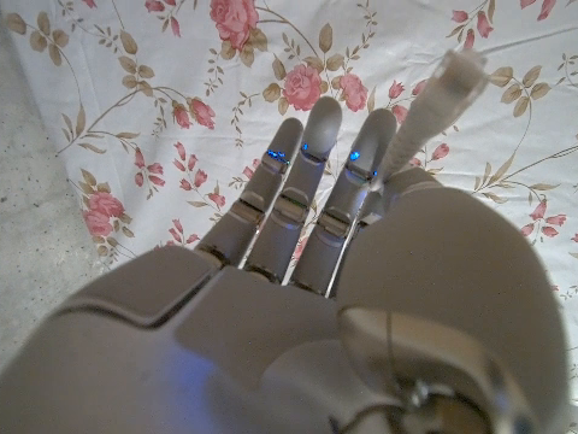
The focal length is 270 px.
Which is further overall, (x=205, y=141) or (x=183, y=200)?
(x=183, y=200)

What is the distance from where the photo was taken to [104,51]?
37.9cm

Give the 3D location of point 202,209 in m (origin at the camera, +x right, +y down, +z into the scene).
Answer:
(-0.138, -0.011, 0.456)

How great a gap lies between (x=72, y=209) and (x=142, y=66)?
385 millimetres

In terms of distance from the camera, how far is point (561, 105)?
30.1 cm

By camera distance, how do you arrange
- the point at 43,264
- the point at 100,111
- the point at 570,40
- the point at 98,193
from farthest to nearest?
the point at 43,264
the point at 98,193
the point at 100,111
the point at 570,40

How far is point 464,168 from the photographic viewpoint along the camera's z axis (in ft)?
1.149

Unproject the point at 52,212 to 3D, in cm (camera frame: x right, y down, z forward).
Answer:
(-45.2, -0.6, 56.6)

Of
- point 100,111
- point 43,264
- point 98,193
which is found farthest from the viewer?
point 43,264

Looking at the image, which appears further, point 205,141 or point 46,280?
point 46,280

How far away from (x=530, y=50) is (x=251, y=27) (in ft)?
1.072

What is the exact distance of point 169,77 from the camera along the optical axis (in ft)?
1.240

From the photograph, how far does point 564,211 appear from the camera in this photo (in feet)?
1.133

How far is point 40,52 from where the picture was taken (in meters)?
0.394

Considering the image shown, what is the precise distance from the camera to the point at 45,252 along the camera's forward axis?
1.867ft

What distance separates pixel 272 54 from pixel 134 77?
0.626 ft

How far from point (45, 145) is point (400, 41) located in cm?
57.0

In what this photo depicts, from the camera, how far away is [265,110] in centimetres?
37.2

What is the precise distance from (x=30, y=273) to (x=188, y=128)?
42.5 cm

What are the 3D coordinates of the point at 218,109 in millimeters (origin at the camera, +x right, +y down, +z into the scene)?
(-94, -136, 384)

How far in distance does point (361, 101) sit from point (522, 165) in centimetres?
23.1

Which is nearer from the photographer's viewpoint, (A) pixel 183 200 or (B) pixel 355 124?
(B) pixel 355 124

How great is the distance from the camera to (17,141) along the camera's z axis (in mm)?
460
